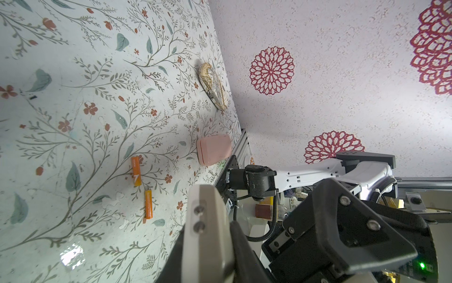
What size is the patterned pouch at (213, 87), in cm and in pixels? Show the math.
True span: about 15.0 cm
Edges: (201, 65), (225, 109)
Span in pixels = sqrt((225 - 201)^2 + (109 - 65)^2) = 50 px
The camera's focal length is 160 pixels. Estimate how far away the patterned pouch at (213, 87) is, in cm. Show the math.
Distance = focal length * true span / span in pixels = 160 * 15.0 / 50 = 48.0 cm
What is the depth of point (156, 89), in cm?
31.3
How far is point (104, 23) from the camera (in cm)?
23.9
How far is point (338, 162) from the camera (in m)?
0.429
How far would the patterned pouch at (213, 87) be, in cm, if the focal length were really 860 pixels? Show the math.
Distance = focal length * true span / span in pixels = 860 * 15.0 / 50 = 258.0 cm
